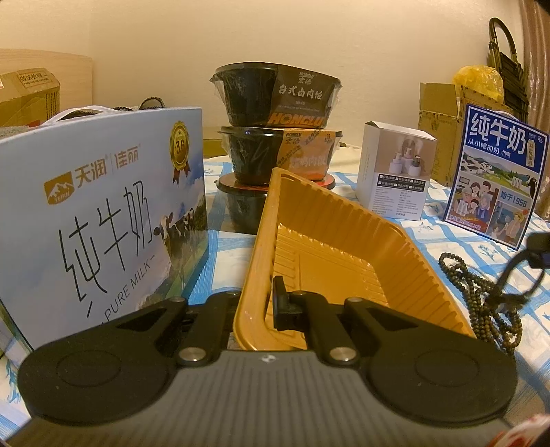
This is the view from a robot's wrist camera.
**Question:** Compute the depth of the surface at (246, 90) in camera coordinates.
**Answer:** From the look of it, the surface at (246, 90) is 12.2 inches from the camera.

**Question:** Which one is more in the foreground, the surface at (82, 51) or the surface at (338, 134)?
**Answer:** From the camera's viewpoint, the closer of the surface at (82, 51) and the surface at (338, 134) is the surface at (338, 134).

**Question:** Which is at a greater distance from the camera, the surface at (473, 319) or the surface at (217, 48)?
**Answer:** Of the surface at (473, 319) and the surface at (217, 48), the one farther from the camera is the surface at (217, 48).

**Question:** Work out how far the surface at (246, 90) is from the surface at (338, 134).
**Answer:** The straight-line distance between the surface at (246, 90) and the surface at (338, 134) is 6.6 inches.

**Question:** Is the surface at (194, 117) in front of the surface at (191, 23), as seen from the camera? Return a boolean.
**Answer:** True

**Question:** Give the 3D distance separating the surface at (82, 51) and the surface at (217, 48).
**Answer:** A straight line from the surface at (82, 51) to the surface at (217, 48) would be 30.7 inches long.

